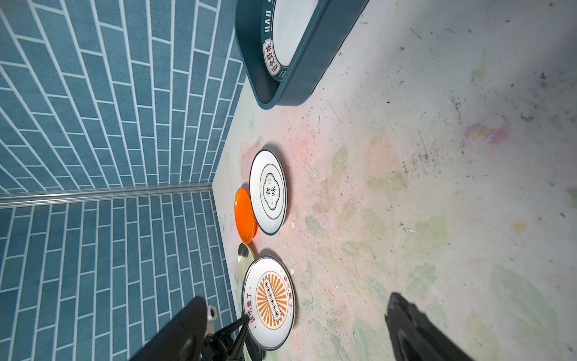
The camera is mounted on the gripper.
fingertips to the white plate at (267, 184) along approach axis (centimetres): 37
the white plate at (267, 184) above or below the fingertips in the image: above
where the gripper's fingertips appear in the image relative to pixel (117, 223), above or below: below
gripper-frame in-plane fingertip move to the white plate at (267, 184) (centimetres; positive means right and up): -5, -12
